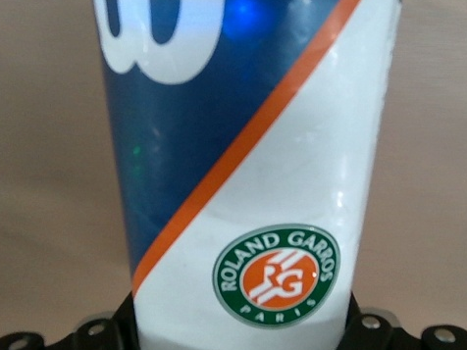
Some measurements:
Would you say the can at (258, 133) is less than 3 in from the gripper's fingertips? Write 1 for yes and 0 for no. 0
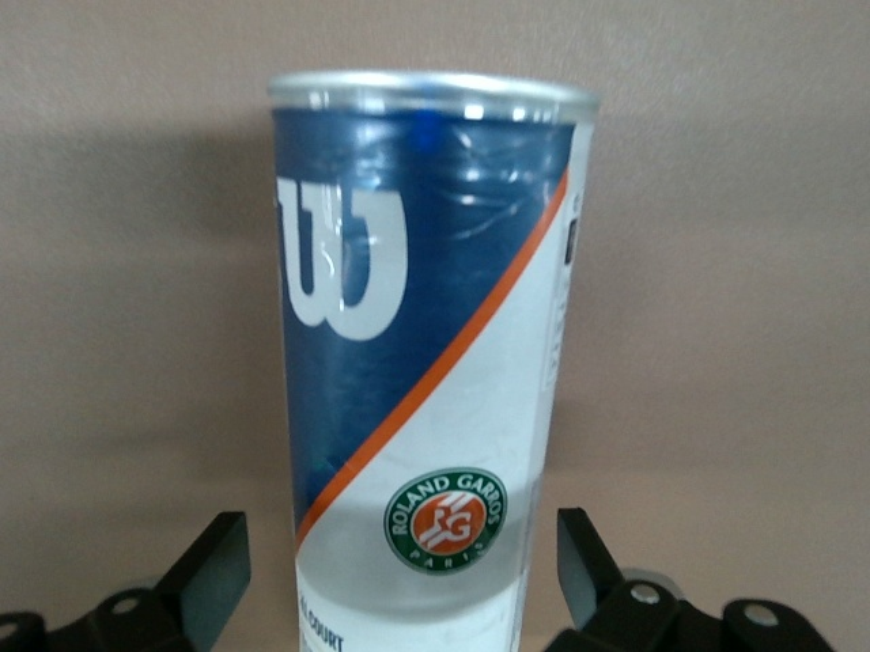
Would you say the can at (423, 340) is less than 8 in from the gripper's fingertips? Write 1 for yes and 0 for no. 1
